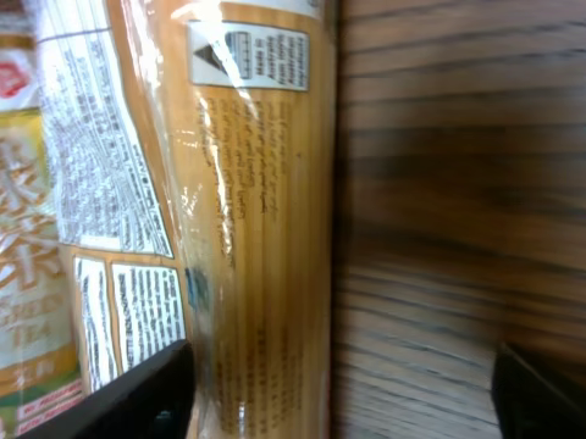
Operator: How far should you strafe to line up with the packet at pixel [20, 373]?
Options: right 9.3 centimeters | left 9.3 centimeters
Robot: left 9.3 centimeters
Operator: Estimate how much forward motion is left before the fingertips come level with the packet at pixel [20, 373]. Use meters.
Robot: 0.011 meters.
